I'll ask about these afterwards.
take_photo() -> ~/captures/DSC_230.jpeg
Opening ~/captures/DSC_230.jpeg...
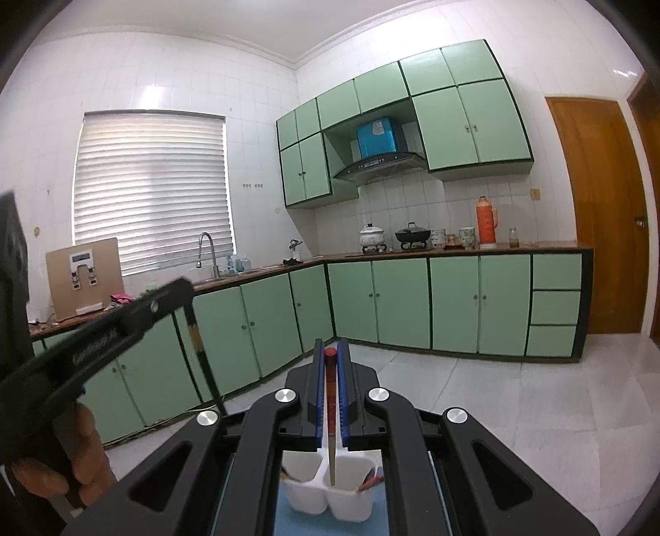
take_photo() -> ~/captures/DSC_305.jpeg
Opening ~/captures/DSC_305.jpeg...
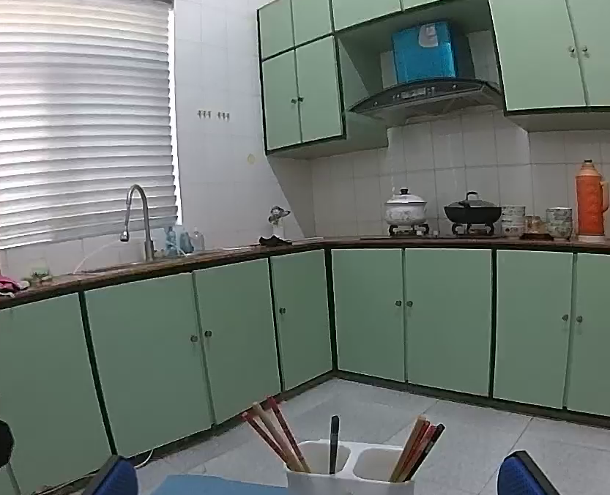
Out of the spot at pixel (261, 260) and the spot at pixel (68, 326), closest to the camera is the spot at pixel (68, 326).
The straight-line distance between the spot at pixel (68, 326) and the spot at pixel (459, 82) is 1.97 metres.
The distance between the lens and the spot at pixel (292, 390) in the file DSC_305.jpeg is 2.33 metres.
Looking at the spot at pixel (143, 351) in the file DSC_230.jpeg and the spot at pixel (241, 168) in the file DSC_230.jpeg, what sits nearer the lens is the spot at pixel (143, 351) in the file DSC_230.jpeg.
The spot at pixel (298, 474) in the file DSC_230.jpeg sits 0.30 metres from the camera.
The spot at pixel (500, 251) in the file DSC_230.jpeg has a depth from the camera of 1.33 metres.
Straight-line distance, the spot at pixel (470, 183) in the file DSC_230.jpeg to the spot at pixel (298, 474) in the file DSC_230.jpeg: 2.26 metres.
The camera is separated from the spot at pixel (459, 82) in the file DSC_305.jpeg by 1.96 metres.
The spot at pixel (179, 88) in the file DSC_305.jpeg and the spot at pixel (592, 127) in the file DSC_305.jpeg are 2.23 metres apart.
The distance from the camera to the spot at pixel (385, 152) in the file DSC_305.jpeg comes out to 2.85 metres.
